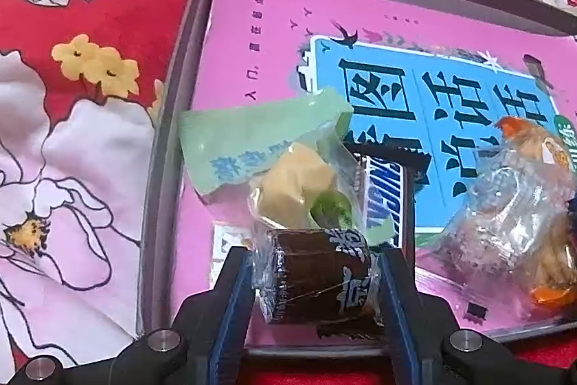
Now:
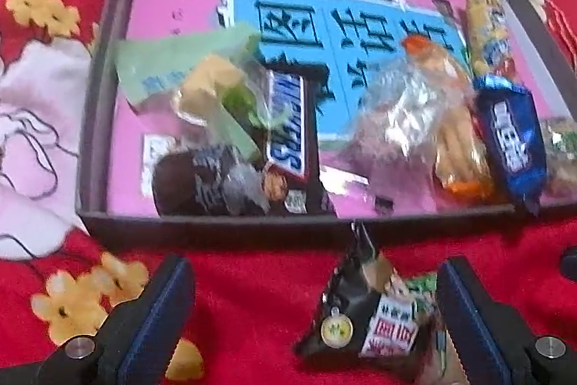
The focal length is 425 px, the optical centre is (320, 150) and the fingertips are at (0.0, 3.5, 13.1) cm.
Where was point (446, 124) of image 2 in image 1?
[551, 228]
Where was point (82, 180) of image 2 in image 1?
[143, 284]
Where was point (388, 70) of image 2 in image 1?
[496, 164]
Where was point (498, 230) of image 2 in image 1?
out of view
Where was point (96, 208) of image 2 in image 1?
[159, 321]
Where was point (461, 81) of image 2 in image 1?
[560, 168]
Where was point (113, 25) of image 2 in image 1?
[178, 90]
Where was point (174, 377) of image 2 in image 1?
out of view
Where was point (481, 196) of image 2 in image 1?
[571, 302]
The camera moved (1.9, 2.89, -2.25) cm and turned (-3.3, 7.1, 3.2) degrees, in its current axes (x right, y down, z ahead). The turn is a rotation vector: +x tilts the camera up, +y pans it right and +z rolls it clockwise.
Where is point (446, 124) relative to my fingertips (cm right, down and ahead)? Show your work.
Match in image 1: (551, 228)
Lens distortion: too large to triangulate
Depth by eye ≈ 19.1 cm
Right of the camera ≈ 5.9 cm
Down from the camera ≈ -1.2 cm
From the fingertips = (right, down, depth) − fingertips = (5.9, -1.2, 19.1) − (0.0, 3.5, 13.1) = (5.9, -4.7, 6.0) cm
Between the fingers? no
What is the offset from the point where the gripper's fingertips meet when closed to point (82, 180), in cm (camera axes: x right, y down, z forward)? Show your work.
Match in image 1: (143, 284)
Lens distortion: too large to triangulate
Depth by eye ≈ 12.8 cm
Right of the camera ≈ -8.1 cm
Down from the camera ≈ 1.0 cm
From the fingertips = (right, down, depth) − fingertips = (-8.1, 1.0, 12.8) − (0.0, 3.5, 13.1) = (-8.1, -2.5, -0.3) cm
Between the fingers? no
